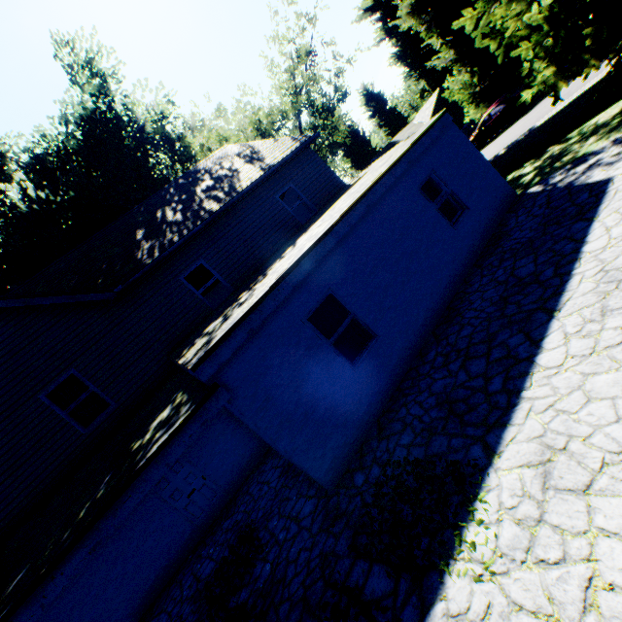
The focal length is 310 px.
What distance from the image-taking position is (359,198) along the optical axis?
24.3 ft

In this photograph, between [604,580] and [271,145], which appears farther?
[271,145]

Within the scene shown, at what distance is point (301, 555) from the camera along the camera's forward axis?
5.15 meters

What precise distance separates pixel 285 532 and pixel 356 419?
2.54 metres

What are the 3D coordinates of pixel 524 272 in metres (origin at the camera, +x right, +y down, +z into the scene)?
(4.27, -0.77, 6.23)

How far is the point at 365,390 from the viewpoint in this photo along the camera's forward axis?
649 centimetres

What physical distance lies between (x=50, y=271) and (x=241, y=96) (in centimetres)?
1513

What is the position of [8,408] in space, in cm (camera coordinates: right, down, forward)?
(-805, 260, 827)

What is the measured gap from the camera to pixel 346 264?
7.02 m

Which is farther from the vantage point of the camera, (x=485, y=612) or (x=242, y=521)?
(x=242, y=521)

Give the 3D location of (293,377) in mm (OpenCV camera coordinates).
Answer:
(-348, 1288, 6016)

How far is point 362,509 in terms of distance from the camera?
4.84 m

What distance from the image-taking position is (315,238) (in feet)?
22.9

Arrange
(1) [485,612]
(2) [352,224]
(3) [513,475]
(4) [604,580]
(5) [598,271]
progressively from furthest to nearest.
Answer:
(2) [352,224]
(5) [598,271]
(3) [513,475]
(1) [485,612]
(4) [604,580]

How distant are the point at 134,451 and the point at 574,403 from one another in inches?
262

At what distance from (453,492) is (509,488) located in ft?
2.30

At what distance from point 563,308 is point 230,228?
1010 cm

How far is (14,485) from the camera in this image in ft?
26.2

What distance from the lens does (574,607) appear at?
2.34m

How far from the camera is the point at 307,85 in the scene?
23516mm

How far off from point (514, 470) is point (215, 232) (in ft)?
35.4

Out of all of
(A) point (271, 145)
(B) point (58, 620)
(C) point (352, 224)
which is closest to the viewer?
(C) point (352, 224)

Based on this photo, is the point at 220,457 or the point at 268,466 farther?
the point at 220,457
